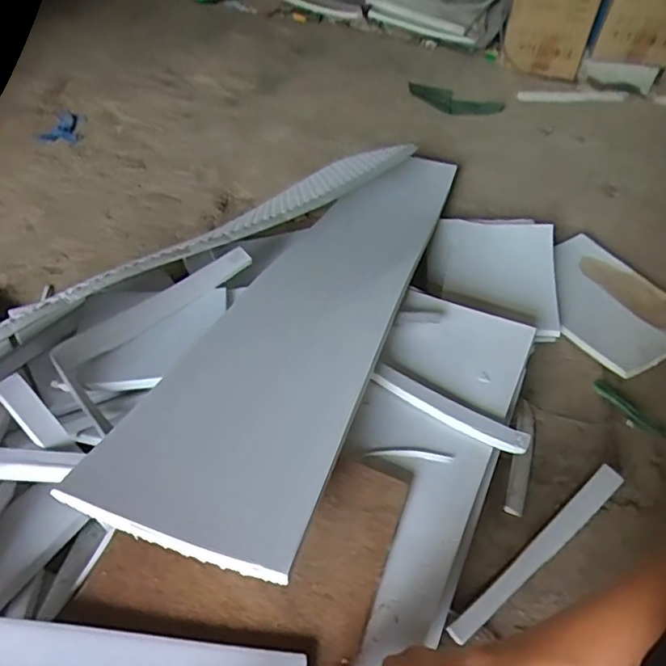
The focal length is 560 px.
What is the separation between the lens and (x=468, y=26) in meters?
1.49

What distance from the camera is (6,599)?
46.3 centimetres

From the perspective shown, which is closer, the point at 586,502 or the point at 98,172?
the point at 586,502

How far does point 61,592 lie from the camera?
47.8cm

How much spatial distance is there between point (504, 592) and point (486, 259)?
0.58 meters

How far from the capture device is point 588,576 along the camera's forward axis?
0.59m

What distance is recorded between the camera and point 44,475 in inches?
19.50

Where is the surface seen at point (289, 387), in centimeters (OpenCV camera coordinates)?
(-5.7, 7.3, 74.1)

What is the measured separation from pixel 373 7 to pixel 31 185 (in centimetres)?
107.0

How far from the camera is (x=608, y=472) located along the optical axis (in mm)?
652

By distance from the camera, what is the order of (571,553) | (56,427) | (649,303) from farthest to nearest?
(649,303) → (571,553) → (56,427)

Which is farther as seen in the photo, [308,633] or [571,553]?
[571,553]

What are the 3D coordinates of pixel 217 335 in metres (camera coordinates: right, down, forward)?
(-0.154, 0.004, 0.739)

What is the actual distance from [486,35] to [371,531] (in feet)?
4.54

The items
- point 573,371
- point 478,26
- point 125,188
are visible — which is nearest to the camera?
point 573,371

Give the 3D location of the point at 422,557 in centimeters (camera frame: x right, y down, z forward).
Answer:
(8.1, 20.2, 50.3)

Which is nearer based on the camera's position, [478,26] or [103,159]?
[103,159]

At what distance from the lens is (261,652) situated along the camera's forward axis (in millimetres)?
425

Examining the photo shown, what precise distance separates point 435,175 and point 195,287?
0.52m

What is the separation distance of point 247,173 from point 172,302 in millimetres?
427

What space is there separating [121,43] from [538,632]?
1.27 meters

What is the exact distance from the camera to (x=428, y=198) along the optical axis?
0.98m

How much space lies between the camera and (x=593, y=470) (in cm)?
67.8
